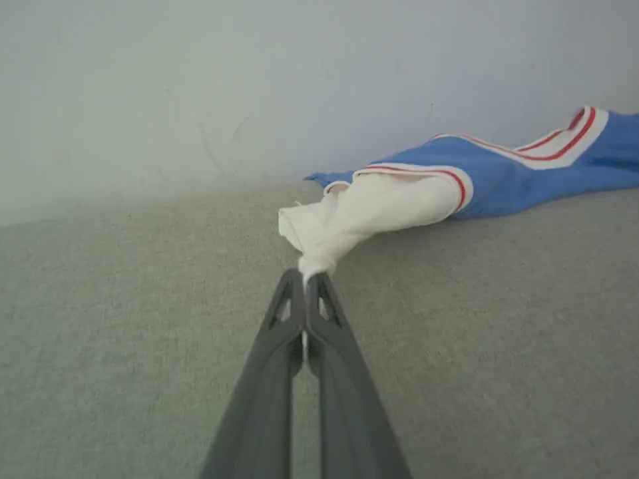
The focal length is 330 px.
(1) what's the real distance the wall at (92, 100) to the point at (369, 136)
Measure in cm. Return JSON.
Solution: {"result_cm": 29.5}
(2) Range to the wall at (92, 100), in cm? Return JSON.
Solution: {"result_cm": 30.7}
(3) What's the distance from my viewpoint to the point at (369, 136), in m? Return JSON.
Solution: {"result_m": 0.404}
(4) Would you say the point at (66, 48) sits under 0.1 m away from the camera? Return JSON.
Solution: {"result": false}
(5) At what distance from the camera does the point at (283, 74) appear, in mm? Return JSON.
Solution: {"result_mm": 330}
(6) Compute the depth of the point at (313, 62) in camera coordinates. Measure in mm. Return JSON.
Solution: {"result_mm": 328}
